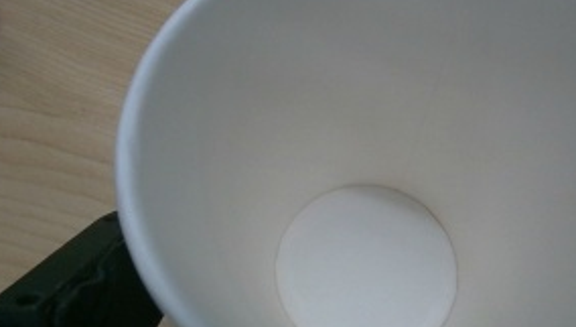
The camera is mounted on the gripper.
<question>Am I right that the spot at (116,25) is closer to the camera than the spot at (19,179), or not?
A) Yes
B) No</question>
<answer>B</answer>
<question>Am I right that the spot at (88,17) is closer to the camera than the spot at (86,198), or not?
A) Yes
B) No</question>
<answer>B</answer>
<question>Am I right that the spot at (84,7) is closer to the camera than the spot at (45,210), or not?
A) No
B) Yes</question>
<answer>A</answer>
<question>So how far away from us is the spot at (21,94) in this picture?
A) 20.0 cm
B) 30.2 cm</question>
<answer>A</answer>
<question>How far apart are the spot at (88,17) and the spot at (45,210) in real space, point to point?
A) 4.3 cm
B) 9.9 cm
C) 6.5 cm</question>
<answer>B</answer>
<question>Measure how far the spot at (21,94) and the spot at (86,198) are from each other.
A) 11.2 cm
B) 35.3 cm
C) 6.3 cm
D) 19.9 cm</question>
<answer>C</answer>
